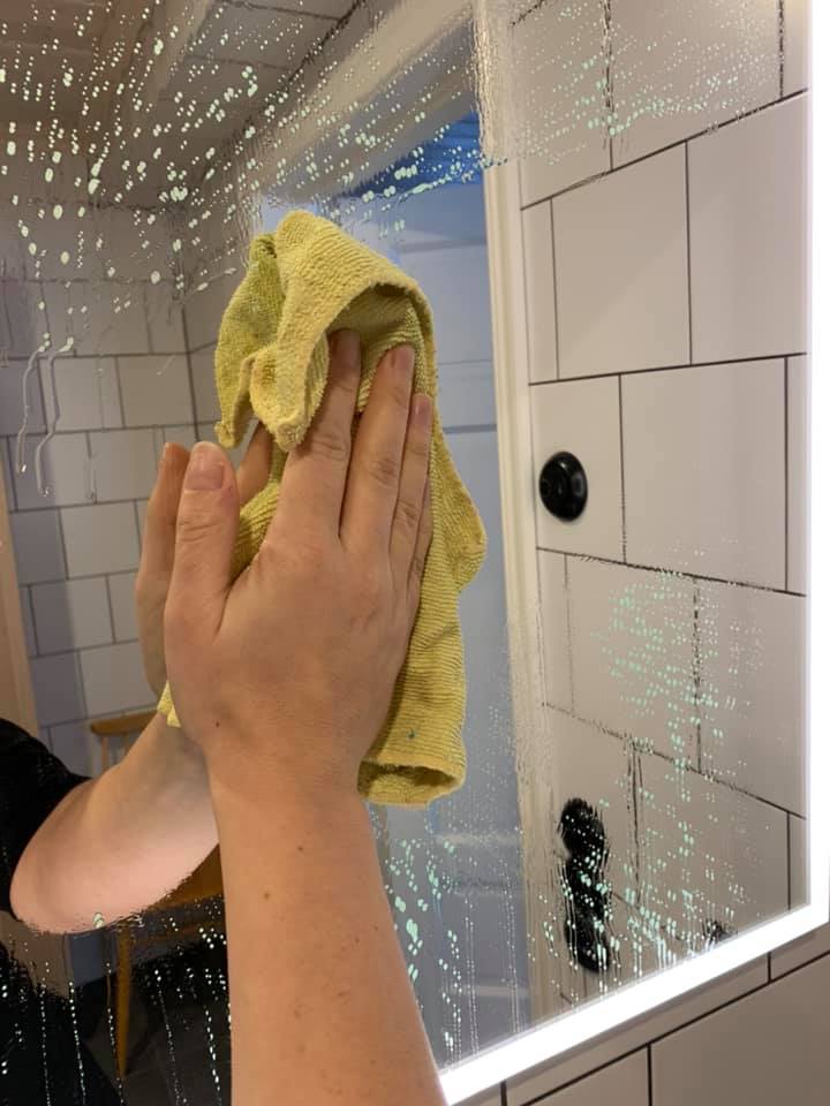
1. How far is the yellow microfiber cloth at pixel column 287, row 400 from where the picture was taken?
I'd estimate 459 mm.
